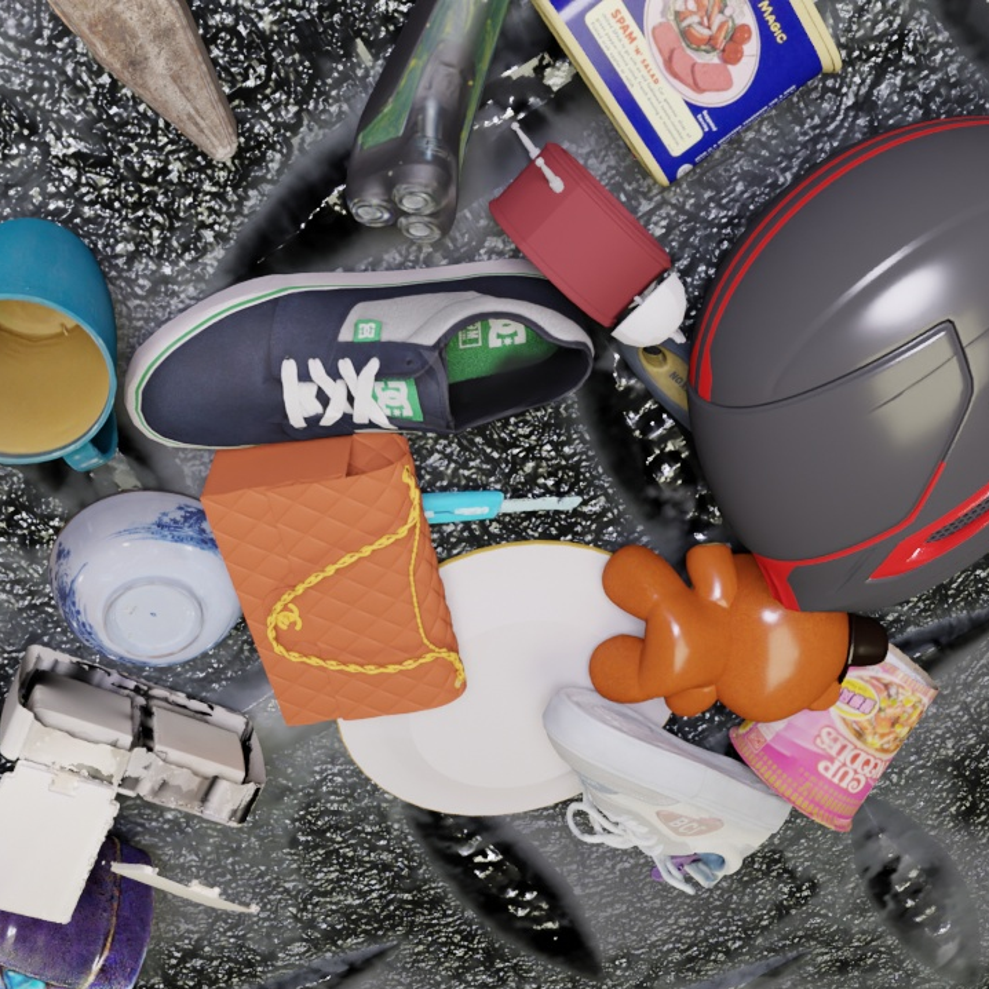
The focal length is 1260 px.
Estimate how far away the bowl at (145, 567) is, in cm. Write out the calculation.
Edge pixels: (50, 579), (231, 579)
Physical size: about 10.0 cm
Size in pixels = 231 - 50 = 181 px
Distance from the camera = focal length * physical size / size in pixels = 1260 * 10.0 / 181 = 69.6 cm
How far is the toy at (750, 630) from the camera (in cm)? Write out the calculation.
Edge pixels: (604, 592), (886, 635)
Physical size: about 17.0 cm
Size in pixels = sqrt((886 - 604)^2 + (635 - 592)^2) = 285 px
Distance from the camera = focal length * physical size / size in pixels = 1260 * 17.0 / 285 = 75.2 cm
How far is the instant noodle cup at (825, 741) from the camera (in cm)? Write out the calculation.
Edge pixels: (899, 649), (778, 794)
Physical size: about 12.2 cm
Size in pixels = sqrt((899 - 778)^2 + (794 - 649)^2) = 189 px
Distance from the camera = focal length * physical size / size in pixels = 1260 * 12.2 / 189 = 81.3 cm
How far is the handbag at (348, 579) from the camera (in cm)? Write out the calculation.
Edge pixels: (300, 441), (367, 718)
Physical size: about 15.6 cm
Size in pixels = sqrt((367 - 300)^2 + (718 - 441)^2) = 285 px
Distance from the camera = focal length * physical size / size in pixels = 1260 * 15.6 / 285 = 69.0 cm
